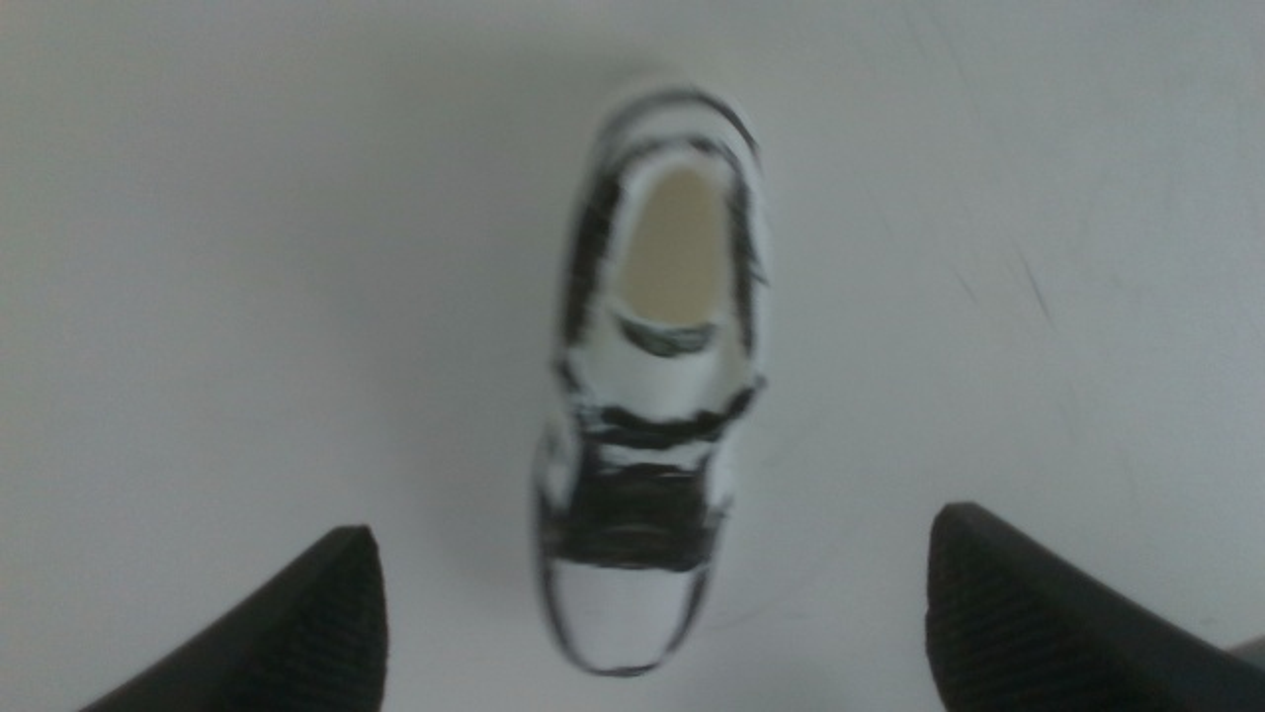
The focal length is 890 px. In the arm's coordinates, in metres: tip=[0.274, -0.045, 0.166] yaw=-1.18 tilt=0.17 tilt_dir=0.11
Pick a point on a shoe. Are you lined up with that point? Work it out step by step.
Shoe: pixel (657, 355)
Spot straight below the gripper: (630, 400)
Error right in the image ≈ 0.007 m
Error up in the image ≈ 0.011 m
Image right, in the arm's axes = (cos(yaw), sin(yaw)) = (cos(-1.18), sin(-1.18)) = (0.381, -0.925)
Image up, in the arm's axes = (-sin(yaw), cos(yaw)) = (0.925, 0.381)
Move = error right * image right + error up * image up = 0.007 * (0.381, -0.925) + 0.011 * (0.925, 0.381) = (0.013, -0.002) m
Target = tip + move = (0.274, -0.045) + (0.013, -0.002) = (0.287, -0.047) m
Length of the move = sqrt(0.013^2 + (-0.002)^2) = 0.013 m
Lined up (within 0.02 m)? 0.013 < 0.02, so yes
